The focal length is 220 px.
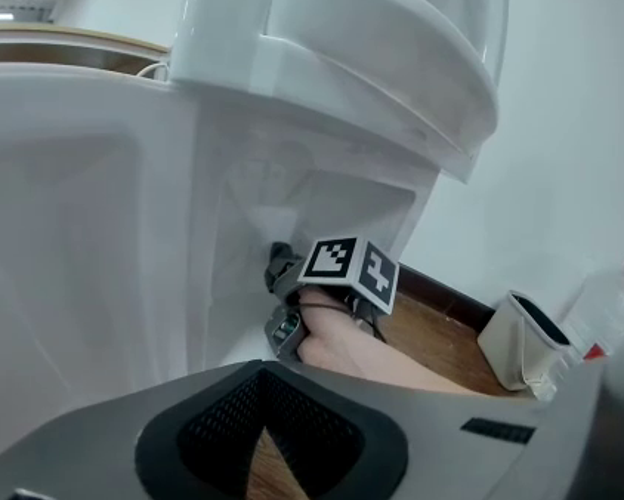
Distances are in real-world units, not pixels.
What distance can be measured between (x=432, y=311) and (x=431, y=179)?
62.3 cm

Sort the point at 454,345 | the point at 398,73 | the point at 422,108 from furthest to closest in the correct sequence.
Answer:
the point at 454,345
the point at 422,108
the point at 398,73

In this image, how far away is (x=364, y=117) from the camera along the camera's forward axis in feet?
0.33

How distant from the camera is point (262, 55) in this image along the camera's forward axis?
63mm

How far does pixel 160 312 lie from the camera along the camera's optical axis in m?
0.11

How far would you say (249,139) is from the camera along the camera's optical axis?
4.20 inches

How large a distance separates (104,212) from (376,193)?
11.89 inches

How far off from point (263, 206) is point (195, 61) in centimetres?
28.9

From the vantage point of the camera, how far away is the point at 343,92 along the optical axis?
0.09 metres

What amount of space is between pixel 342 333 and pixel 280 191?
23.4cm

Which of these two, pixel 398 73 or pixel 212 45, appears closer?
pixel 212 45

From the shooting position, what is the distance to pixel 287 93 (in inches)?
2.97

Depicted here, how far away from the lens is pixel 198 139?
0.08 meters

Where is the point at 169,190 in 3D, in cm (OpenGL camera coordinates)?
(-6.1, 2.7, -8.3)

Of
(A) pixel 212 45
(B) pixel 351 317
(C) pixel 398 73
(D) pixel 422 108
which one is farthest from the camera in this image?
(B) pixel 351 317

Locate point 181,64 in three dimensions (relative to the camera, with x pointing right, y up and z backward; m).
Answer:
(-0.042, 0.064, -0.054)

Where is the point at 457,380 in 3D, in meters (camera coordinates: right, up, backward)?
(0.402, -0.344, -0.519)

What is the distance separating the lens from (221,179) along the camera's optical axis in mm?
109

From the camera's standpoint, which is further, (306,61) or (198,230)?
(198,230)

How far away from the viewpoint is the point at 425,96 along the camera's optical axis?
10.8 cm

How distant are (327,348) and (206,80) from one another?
0.22 m

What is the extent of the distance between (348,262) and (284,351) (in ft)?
0.39

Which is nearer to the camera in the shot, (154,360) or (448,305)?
(154,360)
